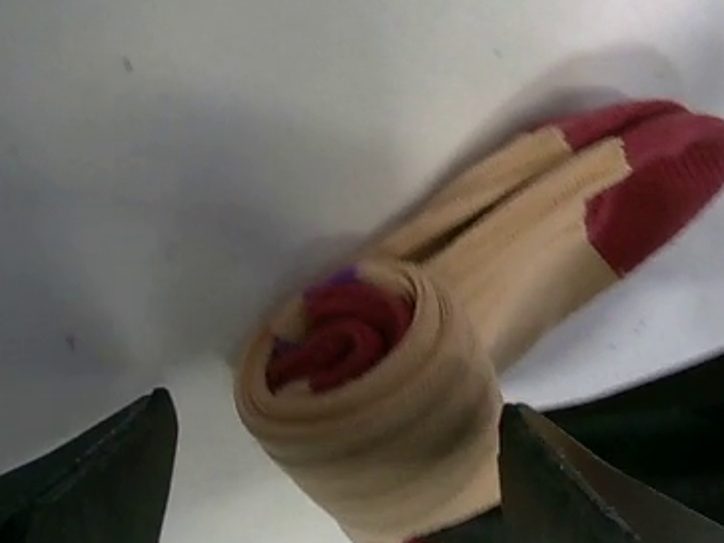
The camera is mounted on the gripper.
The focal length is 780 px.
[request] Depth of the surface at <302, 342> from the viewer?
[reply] approximately 6.2 in
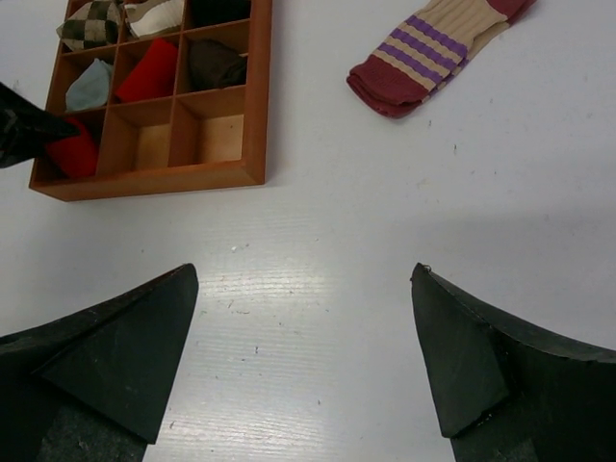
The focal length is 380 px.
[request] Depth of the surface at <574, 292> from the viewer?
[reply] approximately 12.3 in
